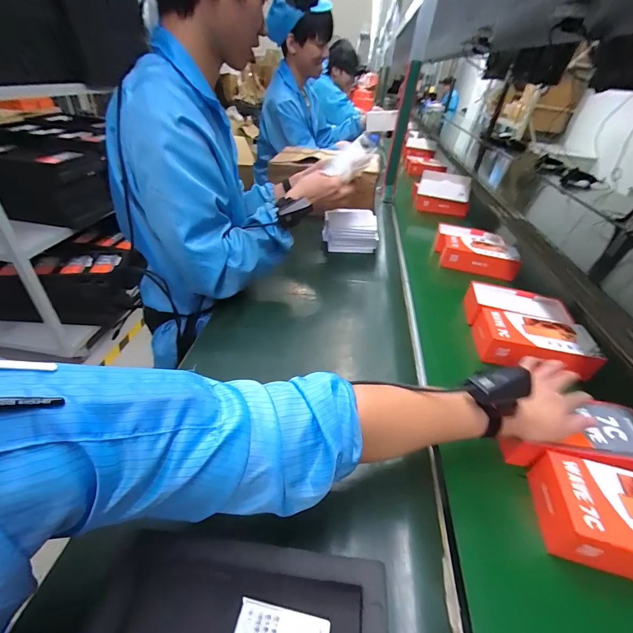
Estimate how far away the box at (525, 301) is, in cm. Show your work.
Edges: (463, 304), (564, 305)
Actual size ≈ 20.5 cm
Apparent size = √((564 − 463)² + (305 − 304)²) = 101 px
Focal length ≈ 320 px
Depth = focal length × actual size ÷ apparent size = 320 × 20.5 ÷ 101 = 65.0 cm
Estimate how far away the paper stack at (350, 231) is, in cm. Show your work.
Edges: (322, 233), (378, 233)
Actual size ≈ 15.5 cm
Apparent size = 378 − 322 = 56 px
Depth = focal length × actual size ÷ apparent size = 320 × 15.5 ÷ 56 = 88.6 cm
